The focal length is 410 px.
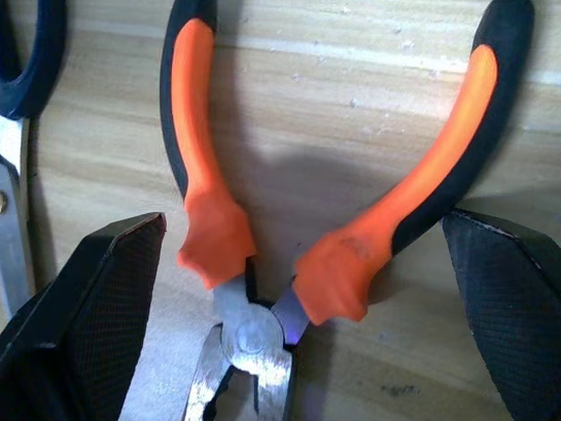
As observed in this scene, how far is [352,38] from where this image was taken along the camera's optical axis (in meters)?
0.11

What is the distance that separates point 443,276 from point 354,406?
41 mm

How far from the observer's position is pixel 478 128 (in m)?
0.09

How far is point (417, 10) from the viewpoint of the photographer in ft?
0.35

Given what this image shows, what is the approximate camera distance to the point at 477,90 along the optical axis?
92 millimetres

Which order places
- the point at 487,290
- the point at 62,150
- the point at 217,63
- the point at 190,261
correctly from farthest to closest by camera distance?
the point at 62,150
the point at 217,63
the point at 190,261
the point at 487,290

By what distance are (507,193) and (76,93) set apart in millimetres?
144

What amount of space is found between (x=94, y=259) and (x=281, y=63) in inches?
3.17

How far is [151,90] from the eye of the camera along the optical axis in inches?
5.34

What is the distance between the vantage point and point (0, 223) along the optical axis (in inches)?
5.62

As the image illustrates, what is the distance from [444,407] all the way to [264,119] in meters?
0.09

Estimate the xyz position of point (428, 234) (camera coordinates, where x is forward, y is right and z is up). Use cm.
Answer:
(10.4, 3.7, -0.6)

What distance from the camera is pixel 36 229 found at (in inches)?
5.84

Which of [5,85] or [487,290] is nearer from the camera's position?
[487,290]

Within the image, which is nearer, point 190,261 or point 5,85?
point 190,261

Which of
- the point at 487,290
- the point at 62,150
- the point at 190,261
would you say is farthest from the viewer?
the point at 62,150

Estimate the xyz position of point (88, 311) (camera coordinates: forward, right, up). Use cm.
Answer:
(6.2, -3.0, -1.6)

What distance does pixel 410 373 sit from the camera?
0.345ft

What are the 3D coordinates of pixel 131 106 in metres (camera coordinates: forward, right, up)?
(0.138, -0.052, 0.036)

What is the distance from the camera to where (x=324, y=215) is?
113 millimetres

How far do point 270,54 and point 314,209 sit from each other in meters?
0.05

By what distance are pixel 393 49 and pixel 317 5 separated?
0.03 meters

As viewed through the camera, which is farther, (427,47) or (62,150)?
(62,150)
